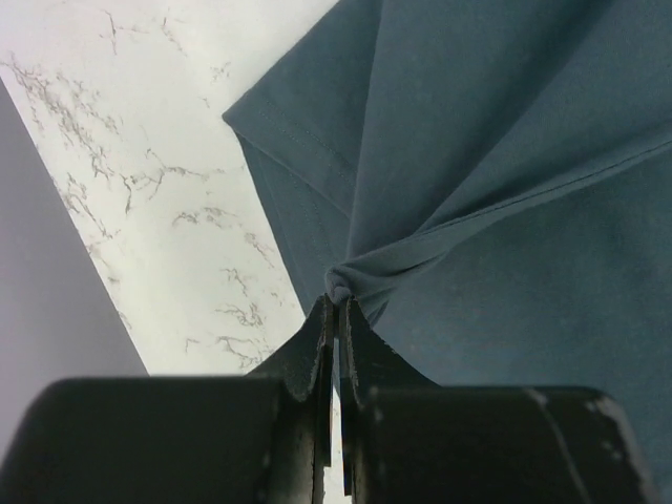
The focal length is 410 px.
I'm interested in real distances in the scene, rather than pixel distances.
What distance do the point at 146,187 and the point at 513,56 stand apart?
0.216 meters

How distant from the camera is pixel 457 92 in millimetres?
168

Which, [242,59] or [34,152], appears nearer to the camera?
[242,59]

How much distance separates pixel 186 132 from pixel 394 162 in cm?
12.9

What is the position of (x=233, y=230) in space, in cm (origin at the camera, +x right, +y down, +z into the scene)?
(-6.3, -1.3, 23.9)

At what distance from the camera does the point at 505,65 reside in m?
0.162

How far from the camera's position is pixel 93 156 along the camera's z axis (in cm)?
26.6

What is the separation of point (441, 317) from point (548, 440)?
0.178m

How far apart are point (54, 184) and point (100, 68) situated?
96 mm

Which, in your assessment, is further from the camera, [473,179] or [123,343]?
[123,343]

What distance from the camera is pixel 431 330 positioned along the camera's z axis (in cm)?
20.8

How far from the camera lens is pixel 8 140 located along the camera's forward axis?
0.301 metres

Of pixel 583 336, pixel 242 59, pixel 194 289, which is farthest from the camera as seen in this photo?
pixel 194 289

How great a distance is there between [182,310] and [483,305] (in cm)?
18.9

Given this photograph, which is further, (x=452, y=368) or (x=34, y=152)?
(x=34, y=152)

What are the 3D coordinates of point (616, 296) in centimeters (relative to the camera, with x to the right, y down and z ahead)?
(11.9, 1.9, 17.6)

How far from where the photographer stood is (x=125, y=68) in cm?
24.0

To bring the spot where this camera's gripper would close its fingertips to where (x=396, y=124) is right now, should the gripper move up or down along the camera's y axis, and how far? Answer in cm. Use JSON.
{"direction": "up", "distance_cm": 7.4}

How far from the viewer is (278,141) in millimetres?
214

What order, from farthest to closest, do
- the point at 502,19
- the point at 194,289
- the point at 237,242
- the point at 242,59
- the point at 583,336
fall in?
the point at 194,289, the point at 237,242, the point at 242,59, the point at 583,336, the point at 502,19

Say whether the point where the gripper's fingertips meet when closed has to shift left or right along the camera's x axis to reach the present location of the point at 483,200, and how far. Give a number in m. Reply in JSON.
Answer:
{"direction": "right", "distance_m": 0.062}

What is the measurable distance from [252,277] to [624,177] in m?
0.190

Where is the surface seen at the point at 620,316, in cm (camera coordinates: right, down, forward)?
(12.1, 2.8, 17.8)

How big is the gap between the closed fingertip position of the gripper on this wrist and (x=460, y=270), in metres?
0.074

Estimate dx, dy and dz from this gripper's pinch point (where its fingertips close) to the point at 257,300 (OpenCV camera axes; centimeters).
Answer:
(-4.9, 1.0, 9.7)

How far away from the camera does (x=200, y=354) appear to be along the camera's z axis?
0.902 ft

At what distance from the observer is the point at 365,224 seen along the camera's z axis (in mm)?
184
